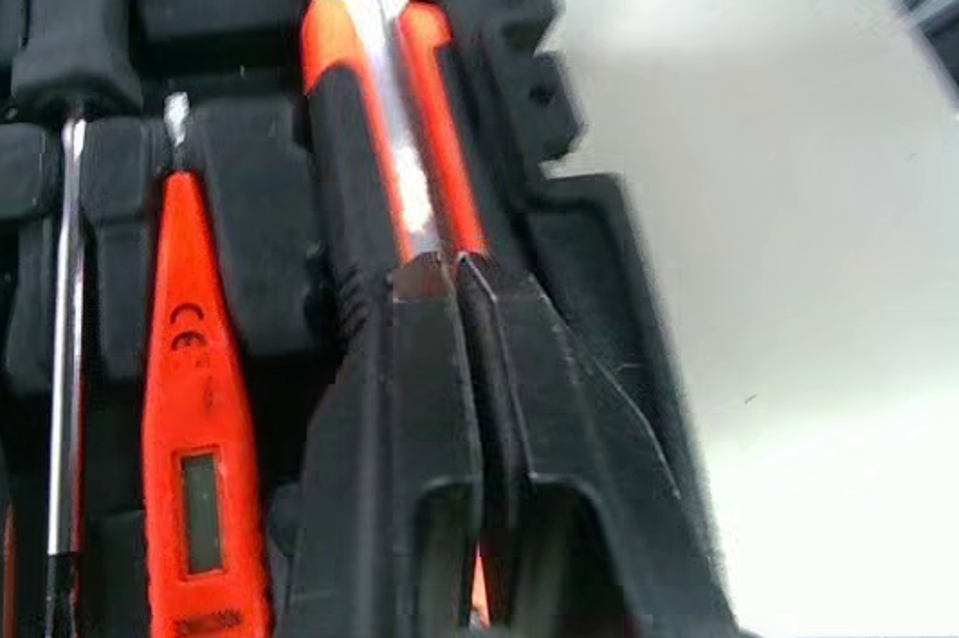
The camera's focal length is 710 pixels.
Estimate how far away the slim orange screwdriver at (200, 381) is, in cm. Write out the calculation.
True span ≈ 1.5 cm
Edge pixels: (149, 384), (242, 379)
Apparent span = √((242 − 149)² + (384 − 379)²) = 93 px
Depth = focal length × true span ÷ apparent span = 710 × 1.5 ÷ 93 = 11.5 cm
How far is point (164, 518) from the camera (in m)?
0.11
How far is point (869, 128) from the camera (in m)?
0.17
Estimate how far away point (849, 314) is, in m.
0.15
